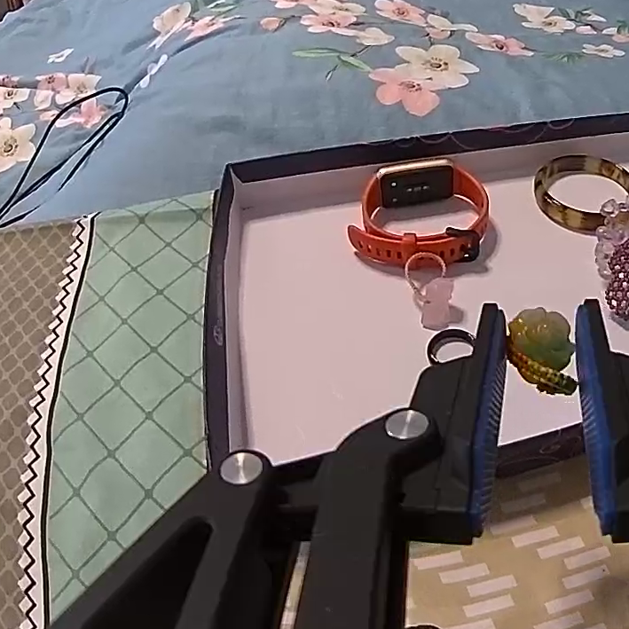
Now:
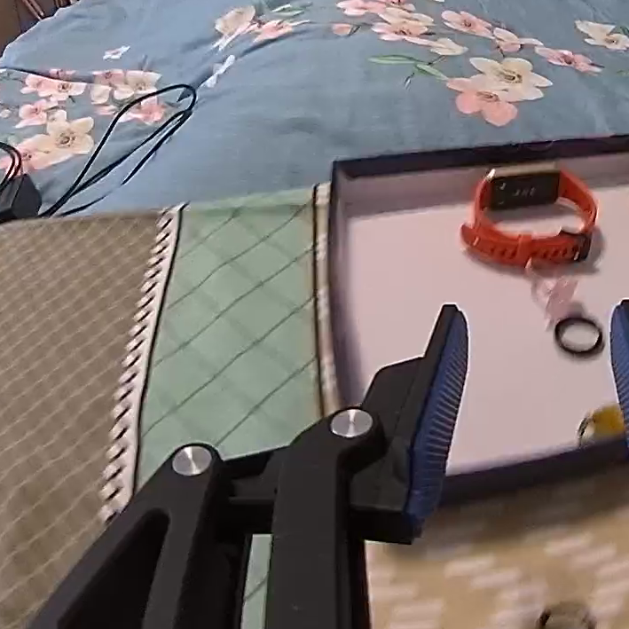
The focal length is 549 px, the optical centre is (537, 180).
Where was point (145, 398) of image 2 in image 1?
[54, 407]
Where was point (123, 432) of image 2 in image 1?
[36, 440]
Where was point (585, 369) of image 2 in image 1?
hidden
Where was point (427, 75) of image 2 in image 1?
[349, 67]
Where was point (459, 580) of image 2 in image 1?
hidden
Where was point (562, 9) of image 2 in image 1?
out of view
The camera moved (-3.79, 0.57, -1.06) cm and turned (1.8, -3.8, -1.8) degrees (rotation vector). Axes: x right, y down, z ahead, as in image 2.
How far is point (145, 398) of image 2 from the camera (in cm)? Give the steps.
Same point in image 1: (54, 407)
Lens distortion: too large to triangulate
Depth by eye: about 17.4 cm
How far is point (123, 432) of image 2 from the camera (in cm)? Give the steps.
Same point in image 1: (36, 440)
Lens distortion: too large to triangulate
Depth by eye: about 15.8 cm
